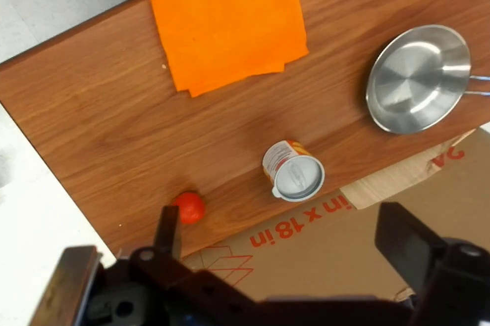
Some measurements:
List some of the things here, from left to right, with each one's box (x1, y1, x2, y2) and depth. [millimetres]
1. orange cloth: [151, 0, 308, 97], 424 mm
2. tin can: [263, 140, 325, 202], 460 mm

